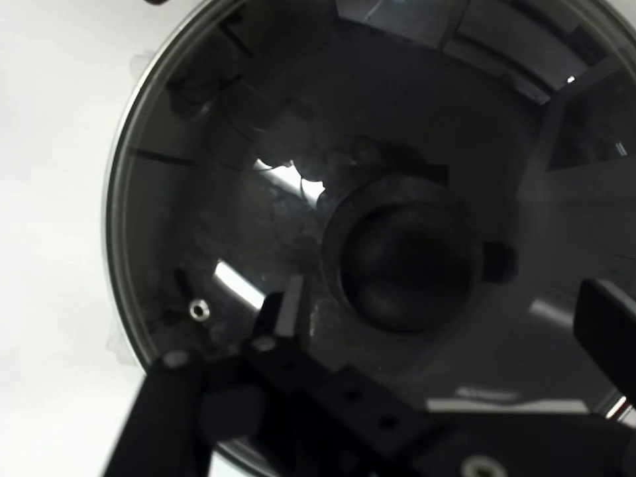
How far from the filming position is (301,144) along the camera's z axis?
0.907 ft

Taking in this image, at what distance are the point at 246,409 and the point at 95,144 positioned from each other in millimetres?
267

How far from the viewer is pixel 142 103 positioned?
197mm

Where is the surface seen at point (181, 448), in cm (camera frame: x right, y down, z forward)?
(-2.3, 3.6, 8.5)

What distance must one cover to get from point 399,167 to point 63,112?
217 millimetres

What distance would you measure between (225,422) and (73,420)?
31.0cm

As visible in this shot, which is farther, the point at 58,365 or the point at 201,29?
the point at 58,365

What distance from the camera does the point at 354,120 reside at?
275mm

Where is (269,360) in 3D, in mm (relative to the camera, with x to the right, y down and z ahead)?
(-11, 27, 109)

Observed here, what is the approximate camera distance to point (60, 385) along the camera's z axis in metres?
0.36

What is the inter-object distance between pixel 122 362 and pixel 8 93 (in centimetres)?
19.1

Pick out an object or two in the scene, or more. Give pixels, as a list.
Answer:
- lid [561, 218]

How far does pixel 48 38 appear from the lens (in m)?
0.32

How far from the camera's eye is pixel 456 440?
7.7 cm

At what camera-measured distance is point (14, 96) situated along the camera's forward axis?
1.061ft

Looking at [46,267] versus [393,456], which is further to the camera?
[46,267]

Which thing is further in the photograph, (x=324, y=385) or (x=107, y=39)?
(x=107, y=39)

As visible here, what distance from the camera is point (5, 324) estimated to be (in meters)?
0.35
